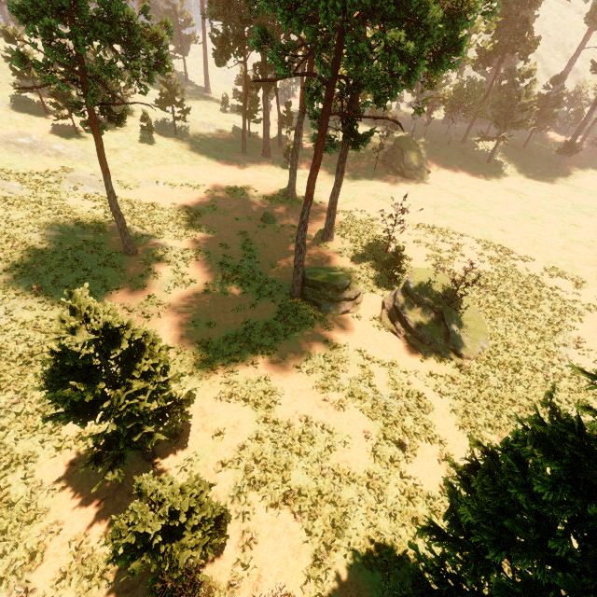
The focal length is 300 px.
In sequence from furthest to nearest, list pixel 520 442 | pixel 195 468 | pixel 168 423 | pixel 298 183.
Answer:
pixel 298 183 → pixel 168 423 → pixel 195 468 → pixel 520 442

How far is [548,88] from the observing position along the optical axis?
50719 mm

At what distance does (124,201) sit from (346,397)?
91.0ft

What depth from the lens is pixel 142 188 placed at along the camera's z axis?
32906 millimetres

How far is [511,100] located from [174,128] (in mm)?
52274

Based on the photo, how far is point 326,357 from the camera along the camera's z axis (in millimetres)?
19562

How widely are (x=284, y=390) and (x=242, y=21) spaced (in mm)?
43749

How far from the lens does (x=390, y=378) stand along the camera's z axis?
18.9 metres

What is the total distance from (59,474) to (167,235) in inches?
769

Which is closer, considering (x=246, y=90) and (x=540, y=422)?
(x=540, y=422)

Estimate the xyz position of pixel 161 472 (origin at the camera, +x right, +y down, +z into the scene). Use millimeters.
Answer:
(-5948, 7572, 12992)

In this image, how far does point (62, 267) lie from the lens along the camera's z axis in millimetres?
21109

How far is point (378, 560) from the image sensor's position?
11.2m

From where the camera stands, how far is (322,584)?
10.4m

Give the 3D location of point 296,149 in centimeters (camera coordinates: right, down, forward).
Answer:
(-26, -1664, 3338)

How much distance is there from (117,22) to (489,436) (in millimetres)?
29579

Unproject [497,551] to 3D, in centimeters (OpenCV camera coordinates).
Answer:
(336, 428, 504)

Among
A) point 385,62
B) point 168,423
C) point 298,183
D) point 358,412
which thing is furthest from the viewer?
point 298,183

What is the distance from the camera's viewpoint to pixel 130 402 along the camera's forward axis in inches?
356

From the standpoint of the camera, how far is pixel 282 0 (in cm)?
1099

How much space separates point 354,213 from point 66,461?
111ft

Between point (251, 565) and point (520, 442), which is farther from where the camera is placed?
point (251, 565)

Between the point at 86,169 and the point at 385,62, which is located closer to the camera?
the point at 385,62
